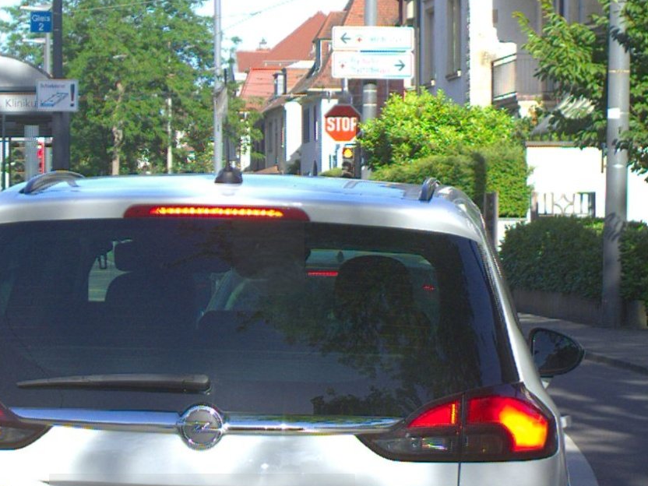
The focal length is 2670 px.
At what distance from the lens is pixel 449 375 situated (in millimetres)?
6196

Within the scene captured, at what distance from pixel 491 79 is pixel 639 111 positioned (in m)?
33.0

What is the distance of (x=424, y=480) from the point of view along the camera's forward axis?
20.4 feet

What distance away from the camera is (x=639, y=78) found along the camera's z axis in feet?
114

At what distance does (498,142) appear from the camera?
159 ft

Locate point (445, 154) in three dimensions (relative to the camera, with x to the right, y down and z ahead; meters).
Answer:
(2.59, -1.89, 57.59)

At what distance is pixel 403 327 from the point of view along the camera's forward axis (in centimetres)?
628

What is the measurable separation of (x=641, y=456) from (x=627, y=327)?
17262mm

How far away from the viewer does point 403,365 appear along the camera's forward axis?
6.28 meters

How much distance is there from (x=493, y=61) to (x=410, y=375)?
202ft

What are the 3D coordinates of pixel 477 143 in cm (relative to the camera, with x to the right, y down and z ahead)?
(327, -211, 5715)

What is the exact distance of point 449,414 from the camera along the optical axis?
622cm

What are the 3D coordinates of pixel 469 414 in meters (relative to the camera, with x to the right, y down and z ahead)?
(0.34, 0.40, 6.24)

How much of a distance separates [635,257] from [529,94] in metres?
32.8

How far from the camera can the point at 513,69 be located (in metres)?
67.2

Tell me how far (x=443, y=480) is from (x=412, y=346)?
316 mm

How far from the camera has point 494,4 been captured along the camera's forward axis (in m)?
67.2
